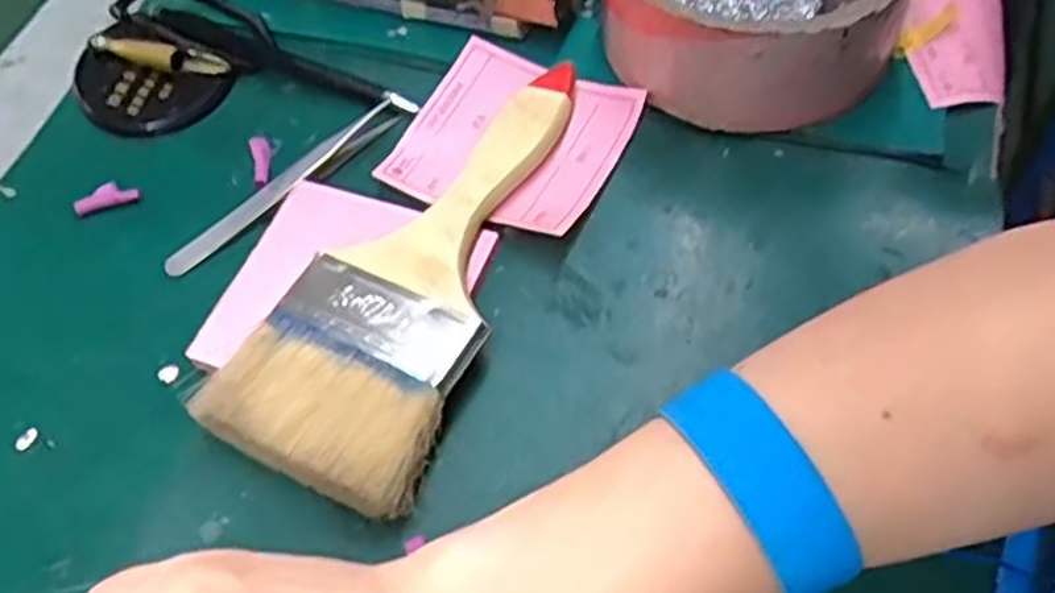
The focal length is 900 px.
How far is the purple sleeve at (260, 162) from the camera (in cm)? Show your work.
Edge pixels: (255, 136), (262, 187)
True span across the view ≈ 2.1 cm
Span in pixels = sqrt((262 - 255)^2 + (187 - 136)^2) = 51 px
Distance from the camera = focal length * true span / span in pixels = 900 * 2.1 / 51 = 37.1 cm
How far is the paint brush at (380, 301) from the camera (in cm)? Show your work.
Edge pixels: (568, 66), (345, 506)
True span across the view ≈ 18.1 cm
Span in pixels = sqrt((568 - 345)^2 + (506 - 66)^2) = 493 px
Distance from the camera = focal length * true span / span in pixels = 900 * 18.1 / 493 = 33.0 cm
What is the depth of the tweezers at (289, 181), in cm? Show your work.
Edge pixels: (164, 270), (407, 100)
True span across the view ≈ 11.9 cm
Span in pixels = sqrt((407 - 164)^2 + (270 - 100)^2) = 297 px
Distance from the camera = focal length * true span / span in pixels = 900 * 11.9 / 297 = 36.1 cm
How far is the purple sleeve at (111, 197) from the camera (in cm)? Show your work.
Edge pixels: (73, 208), (139, 189)
True span across the view ≈ 2.8 cm
Span in pixels = sqrt((139 - 73)^2 + (208 - 189)^2) = 69 px
Distance from the camera = focal length * true span / span in pixels = 900 * 2.8 / 69 = 36.5 cm
